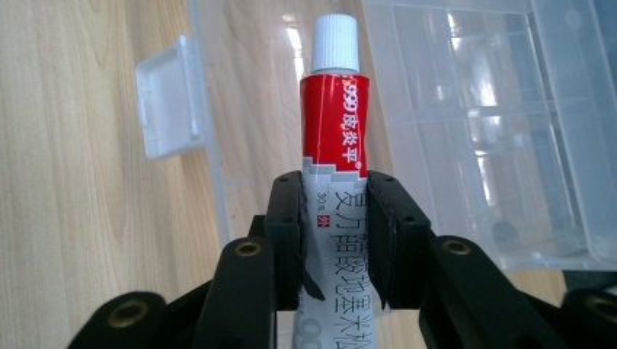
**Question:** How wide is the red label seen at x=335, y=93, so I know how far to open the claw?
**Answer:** 18 millimeters

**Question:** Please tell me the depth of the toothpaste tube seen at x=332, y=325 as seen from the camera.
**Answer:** 94 millimeters

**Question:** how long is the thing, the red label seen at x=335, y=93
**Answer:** 26 millimeters

